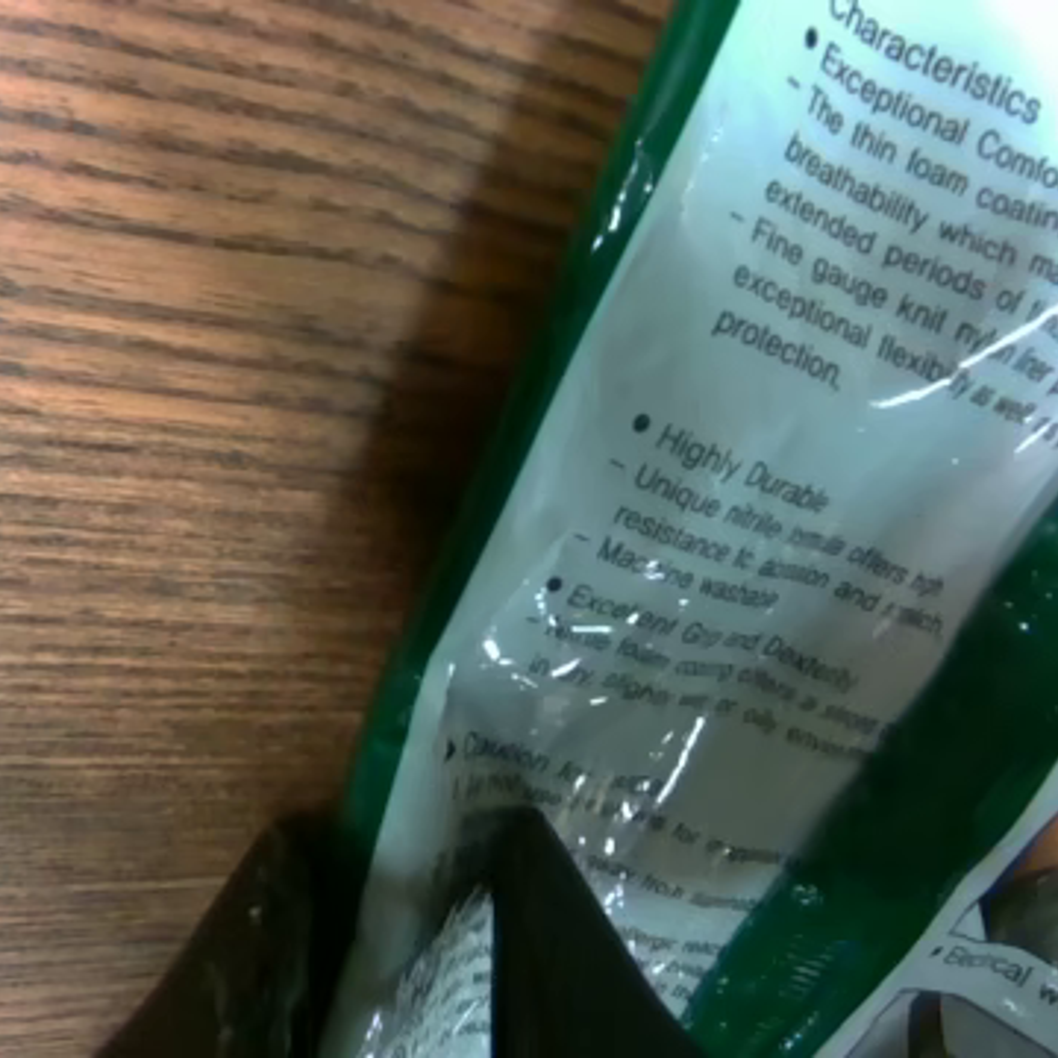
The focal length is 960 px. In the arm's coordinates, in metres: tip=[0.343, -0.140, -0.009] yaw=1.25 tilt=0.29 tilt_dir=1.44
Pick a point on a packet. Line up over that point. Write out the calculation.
Packet: pixel (936, 195)
Spot straight below the gripper: (395, 869)
Error right in the image ≈ 0.044 m
Error up in the image ≈ 0.064 m
Image right, in the arm's axes = (cos(yaw), sin(yaw)) = (cos(1.25), sin(1.25)) = (0.315, 0.949)
Image up, in the arm's axes = (-sin(yaw), cos(yaw)) = (-0.949, 0.315)
Move = error right × image right + error up × image up = 0.044 × (0.315, 0.949) + 0.064 × (-0.949, 0.315) = (-0.047, 0.062) m
New position = tip + move = (0.343, -0.140) + (-0.047, 0.062) = (0.296, -0.078) m
Length of the move = √((-0.047)² + 0.062²) = 0.078 m
Lined up to begin with (within 0.02 m)? 0.078 ≥ 0.02, so no
